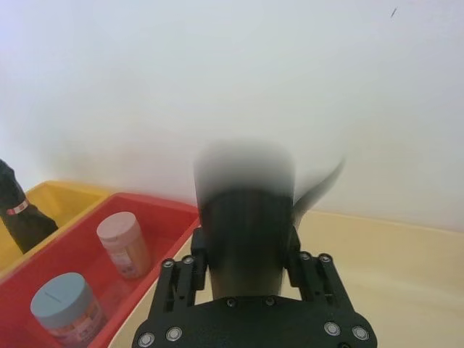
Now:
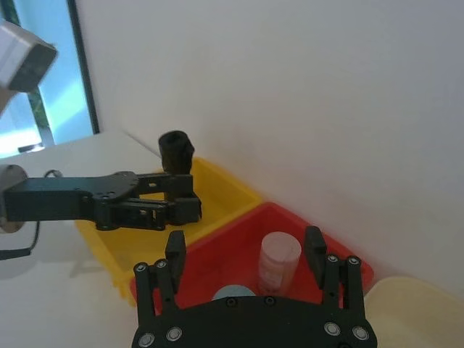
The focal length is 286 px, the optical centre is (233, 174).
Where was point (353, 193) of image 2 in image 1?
[170, 153]
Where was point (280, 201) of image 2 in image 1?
[130, 189]
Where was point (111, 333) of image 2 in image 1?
out of view
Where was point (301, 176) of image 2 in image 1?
[130, 157]
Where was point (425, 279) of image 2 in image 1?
hidden
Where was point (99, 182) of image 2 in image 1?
out of view
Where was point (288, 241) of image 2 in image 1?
[122, 217]
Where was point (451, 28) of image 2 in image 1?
out of view
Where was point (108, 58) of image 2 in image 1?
out of view
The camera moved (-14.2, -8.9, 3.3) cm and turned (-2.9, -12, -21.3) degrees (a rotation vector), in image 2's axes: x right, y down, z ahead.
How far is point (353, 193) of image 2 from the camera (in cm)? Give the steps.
Match in image 1: (170, 153)
Lens distortion: small
With the camera's turn undone = (170, 153) rotated by (2.9, 12, 21.3) degrees = (244, 129)
Disparity in x = 244 - 353 = -109 px
Pixels from centre = 244 - 233 = 11 px
Depth = (focal length × move right - pixels from centre × move ahead) / disparity = (286 × (-14.2) - 11 × 3.3) / (-109) = (-4061.2 - 36.3) / (-109) = -4097.5 / (-109) = 37.6 cm
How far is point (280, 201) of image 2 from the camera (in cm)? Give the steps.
Match in image 1: (130, 189)
Lens distortion: small
With the camera's turn undone = (130, 189) rotated by (2.9, 12, 21.3) degrees = (197, 149)
Disparity in x = 197 - 280 = -83 px
Pixels from centre = 197 - 233 = -36 px
Depth = (focal length × move right - pixels from centre × move ahead) / disparity = (286 × (-14.2) - (-36) × 3.3) / (-83) = (-4061.2 - (-118.8)) / (-83) = -3942.4 / (-83) = 47.5 cm
